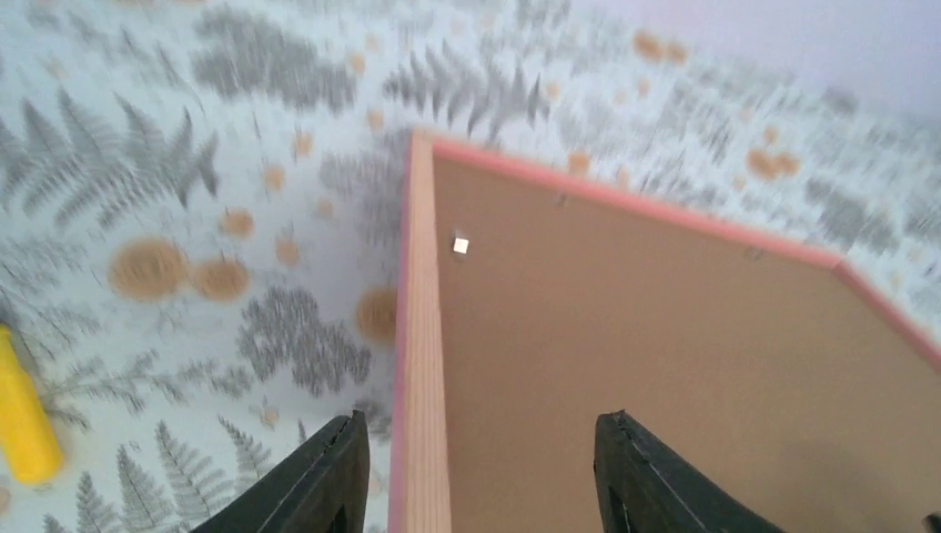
Prompt: How much further along its pointing direction must the tool tip go to reach the level of the yellow-handled screwdriver located at [30, 446]? In inches, please. Answer in a sentence.
Response: The fingertips would draw level with the yellow-handled screwdriver located at [30, 446] after a forward move of 3.8 in.

Prompt: What's the depth of the brown backing board located at [616, 311] in this frame? In inches, please. Answer in a sentence.
Response: Measured from the camera, the brown backing board located at [616, 311] is 11.9 in away.

Prompt: Gripper needs to go left or right to reach the yellow-handled screwdriver located at [30, 446]? Answer in a sentence.
Response: To grasp the yellow-handled screwdriver located at [30, 446], the jaws have to slide left.

Prompt: Looking at the image, how far left or right of the fingertips is the brown backing board located at [616, 311]? In inches, please. Answer in a sentence.
Response: For the fingers to line up with the brown backing board located at [616, 311], the hand should shift 3.4 in right.

Prompt: Work out whether, in its camera frame, the gripper shifts up or down to point straight at the yellow-handled screwdriver located at [30, 446]. Answer in a sentence.
Response: To point straight at the yellow-handled screwdriver located at [30, 446], the robot's hand shifts in its camera picture down.

